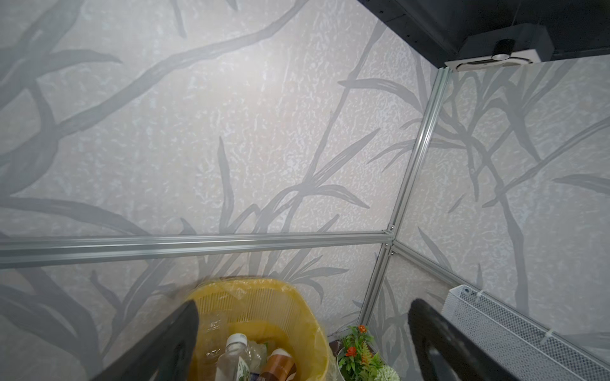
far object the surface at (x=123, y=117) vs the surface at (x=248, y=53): The surface at (x=248, y=53).
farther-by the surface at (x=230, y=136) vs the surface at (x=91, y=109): 114 mm.
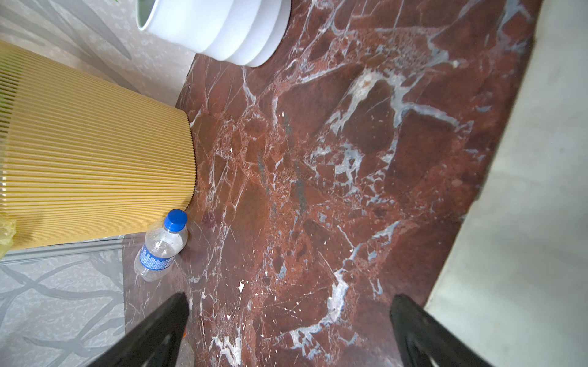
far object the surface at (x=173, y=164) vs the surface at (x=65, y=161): The surface at (x=173, y=164).
